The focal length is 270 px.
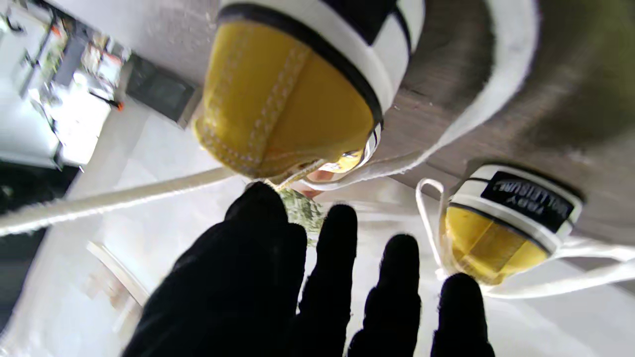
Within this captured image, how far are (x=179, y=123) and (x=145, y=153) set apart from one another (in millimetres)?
141

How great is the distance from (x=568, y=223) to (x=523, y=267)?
32 millimetres

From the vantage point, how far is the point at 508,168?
14.7cm

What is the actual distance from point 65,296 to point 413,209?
1.00 metres

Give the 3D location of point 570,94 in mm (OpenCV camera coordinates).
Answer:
(73, -27, 74)

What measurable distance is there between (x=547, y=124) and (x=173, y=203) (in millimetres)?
742

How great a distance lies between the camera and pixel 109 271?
75.0cm

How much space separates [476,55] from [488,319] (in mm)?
475

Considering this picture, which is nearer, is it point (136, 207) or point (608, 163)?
point (608, 163)

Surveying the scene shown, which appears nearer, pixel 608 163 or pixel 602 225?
pixel 608 163

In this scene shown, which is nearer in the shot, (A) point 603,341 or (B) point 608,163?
(B) point 608,163

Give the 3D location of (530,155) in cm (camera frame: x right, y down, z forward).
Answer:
(10.1, -1.7, 12.1)

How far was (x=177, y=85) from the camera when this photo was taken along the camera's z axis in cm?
67.1

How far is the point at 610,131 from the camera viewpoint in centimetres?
7.9

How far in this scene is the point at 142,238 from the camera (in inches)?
28.55

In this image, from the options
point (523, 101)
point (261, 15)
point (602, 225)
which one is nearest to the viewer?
point (261, 15)

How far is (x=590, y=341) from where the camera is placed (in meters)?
0.37

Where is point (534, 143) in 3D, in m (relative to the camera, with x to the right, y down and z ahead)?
(0.092, -0.020, 0.109)

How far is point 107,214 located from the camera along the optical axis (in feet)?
2.50

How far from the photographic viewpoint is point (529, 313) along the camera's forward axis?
401 millimetres

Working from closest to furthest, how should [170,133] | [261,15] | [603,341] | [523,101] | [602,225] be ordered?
[261,15], [523,101], [602,225], [603,341], [170,133]

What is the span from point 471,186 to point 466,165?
0.02 m

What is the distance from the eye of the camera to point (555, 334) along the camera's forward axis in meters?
0.39
